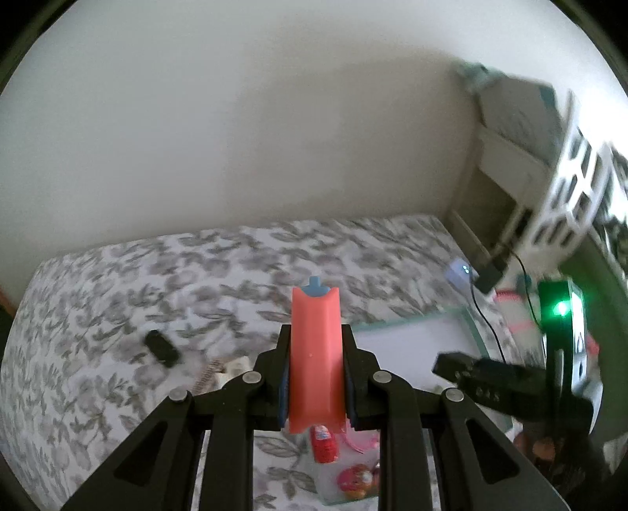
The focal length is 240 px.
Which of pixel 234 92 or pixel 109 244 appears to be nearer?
pixel 234 92

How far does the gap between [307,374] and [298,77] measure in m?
0.474

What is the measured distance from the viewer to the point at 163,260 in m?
0.435

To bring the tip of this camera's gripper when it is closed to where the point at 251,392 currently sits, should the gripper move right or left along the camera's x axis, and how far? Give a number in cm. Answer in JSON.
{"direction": "left", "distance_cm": 2.1}

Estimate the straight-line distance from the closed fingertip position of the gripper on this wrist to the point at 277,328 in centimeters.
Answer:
23.6

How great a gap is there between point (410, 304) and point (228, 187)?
1.438ft

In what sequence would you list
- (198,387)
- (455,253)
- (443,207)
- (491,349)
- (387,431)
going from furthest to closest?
(443,207) → (455,253) → (491,349) → (198,387) → (387,431)

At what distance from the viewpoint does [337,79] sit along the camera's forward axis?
355 millimetres

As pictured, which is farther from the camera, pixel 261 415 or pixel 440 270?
pixel 440 270

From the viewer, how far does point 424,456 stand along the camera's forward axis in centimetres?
4.3

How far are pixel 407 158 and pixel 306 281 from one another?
37.9 cm

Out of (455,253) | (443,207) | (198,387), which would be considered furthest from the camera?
(443,207)

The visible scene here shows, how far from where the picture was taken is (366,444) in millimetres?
240

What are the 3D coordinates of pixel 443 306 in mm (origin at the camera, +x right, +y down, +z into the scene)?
(237, 66, 392)

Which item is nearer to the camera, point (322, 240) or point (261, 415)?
point (261, 415)

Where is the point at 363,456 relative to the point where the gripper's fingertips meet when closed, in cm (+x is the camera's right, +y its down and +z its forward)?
(6.2, 19.6, 10.1)

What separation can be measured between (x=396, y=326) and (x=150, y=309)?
417 millimetres

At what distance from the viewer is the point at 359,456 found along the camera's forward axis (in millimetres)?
231

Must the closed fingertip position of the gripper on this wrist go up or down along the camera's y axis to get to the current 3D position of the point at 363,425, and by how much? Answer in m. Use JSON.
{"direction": "down", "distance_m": 0.018}

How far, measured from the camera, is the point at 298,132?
43.0 centimetres

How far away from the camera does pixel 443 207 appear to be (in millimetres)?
618

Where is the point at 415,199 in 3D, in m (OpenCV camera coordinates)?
(0.275, -0.191, 0.588)

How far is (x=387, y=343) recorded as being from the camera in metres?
0.341

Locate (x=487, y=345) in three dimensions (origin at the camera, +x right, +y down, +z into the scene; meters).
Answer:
(0.312, 0.134, 0.335)

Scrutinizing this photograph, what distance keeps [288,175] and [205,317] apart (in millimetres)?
336

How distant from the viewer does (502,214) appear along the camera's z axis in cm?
62.0

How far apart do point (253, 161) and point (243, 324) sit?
327 millimetres
